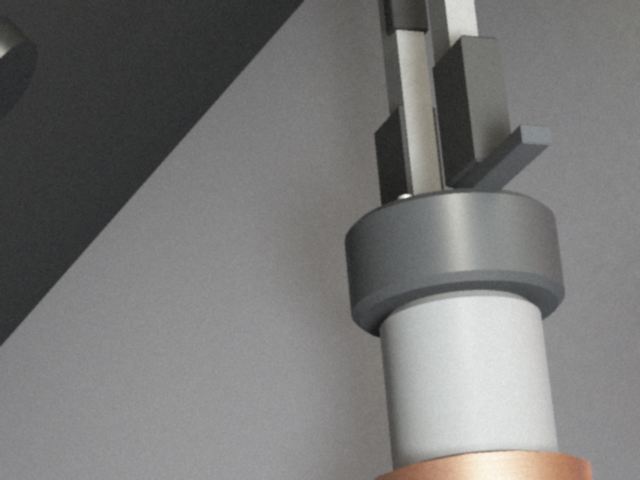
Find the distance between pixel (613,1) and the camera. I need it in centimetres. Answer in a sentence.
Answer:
From the viewpoint of this photo, pixel (613,1) is 74.0 cm away.
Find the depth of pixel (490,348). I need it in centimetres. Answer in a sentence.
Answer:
Relative to the camera, pixel (490,348) sits at a depth of 57.1 cm.
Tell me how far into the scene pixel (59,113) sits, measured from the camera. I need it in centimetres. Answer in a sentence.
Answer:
Pixel (59,113) sits 58.8 cm from the camera.
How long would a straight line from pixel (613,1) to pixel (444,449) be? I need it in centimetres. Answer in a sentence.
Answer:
Pixel (444,449) lies at a distance from pixel (613,1) of about 24.5 cm.
